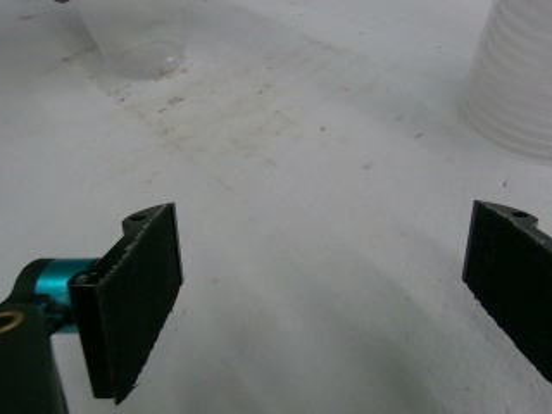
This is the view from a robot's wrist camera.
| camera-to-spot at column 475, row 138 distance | 16.7 centimetres |
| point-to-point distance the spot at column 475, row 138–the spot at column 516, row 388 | 10.6 centimetres |
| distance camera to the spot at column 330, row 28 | 24.7 centimetres |
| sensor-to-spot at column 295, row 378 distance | 10.9 centimetres |
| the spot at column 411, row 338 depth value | 11.4 centimetres |
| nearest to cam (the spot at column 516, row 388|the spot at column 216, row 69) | the spot at column 516, row 388 |
